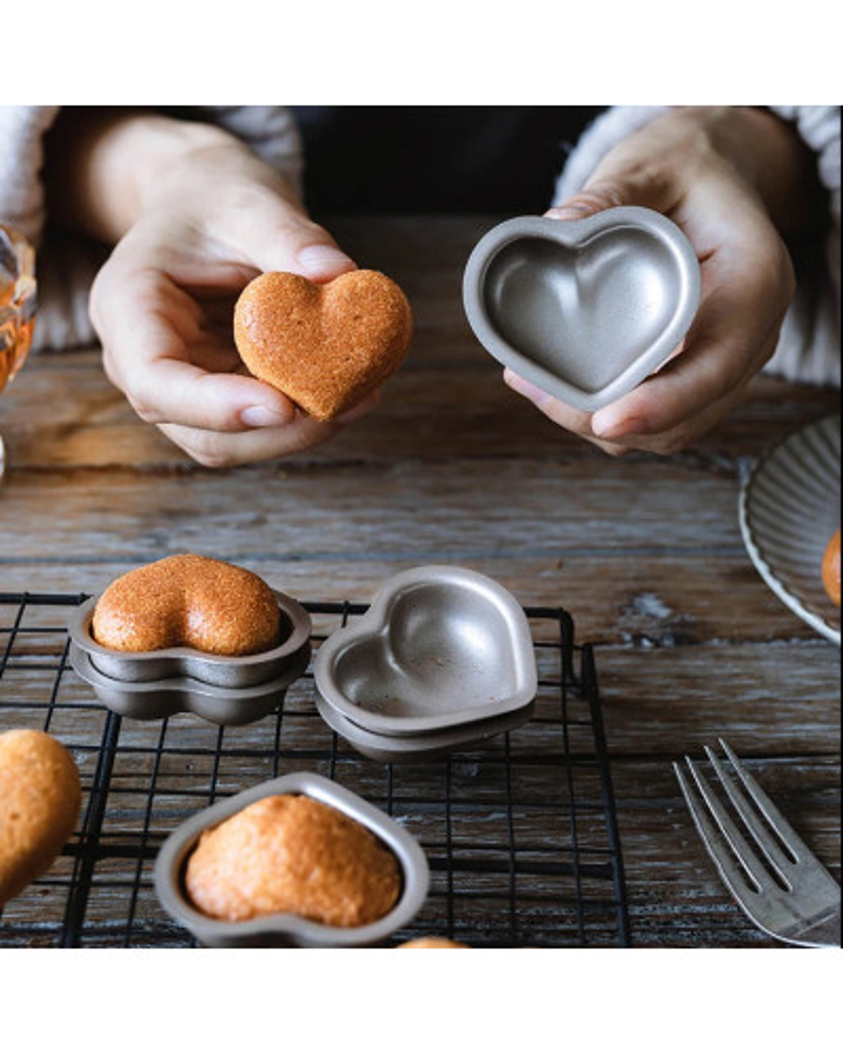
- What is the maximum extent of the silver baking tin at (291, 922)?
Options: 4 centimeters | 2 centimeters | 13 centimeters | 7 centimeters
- 7 centimeters
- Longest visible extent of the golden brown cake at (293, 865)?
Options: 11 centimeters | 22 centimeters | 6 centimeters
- 6 centimeters
